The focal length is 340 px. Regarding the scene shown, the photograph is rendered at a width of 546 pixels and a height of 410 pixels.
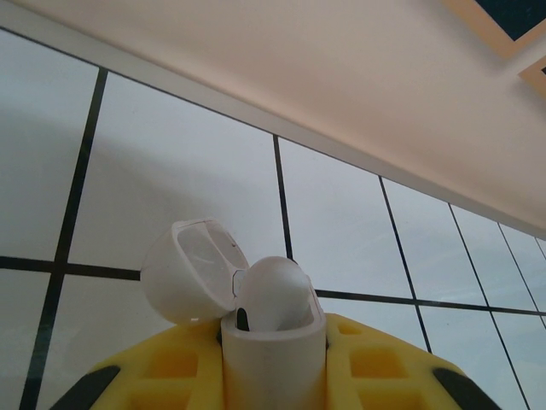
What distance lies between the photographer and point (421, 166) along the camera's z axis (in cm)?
32.5

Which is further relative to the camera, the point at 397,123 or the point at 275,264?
the point at 397,123

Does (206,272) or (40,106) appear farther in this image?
(40,106)

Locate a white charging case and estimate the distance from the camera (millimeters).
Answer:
[273,350], 61 millimeters

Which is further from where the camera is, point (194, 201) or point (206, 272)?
point (194, 201)

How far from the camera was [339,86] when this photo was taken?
0.234 meters

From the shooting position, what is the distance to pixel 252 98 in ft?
0.720

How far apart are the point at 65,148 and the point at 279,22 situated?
0.132 meters

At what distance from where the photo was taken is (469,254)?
0.294m

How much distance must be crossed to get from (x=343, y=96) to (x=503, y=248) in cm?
24.8

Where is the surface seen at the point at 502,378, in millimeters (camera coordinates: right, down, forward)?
(162, 121, 235)

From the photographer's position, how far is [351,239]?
0.686 ft

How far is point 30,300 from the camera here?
0.104 metres

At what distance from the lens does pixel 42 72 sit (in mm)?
141

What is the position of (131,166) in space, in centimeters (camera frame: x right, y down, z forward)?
(-6.0, -1.7, 14.5)

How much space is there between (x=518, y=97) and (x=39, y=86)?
0.314 metres

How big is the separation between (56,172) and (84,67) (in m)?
0.059

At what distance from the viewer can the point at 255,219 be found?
172mm
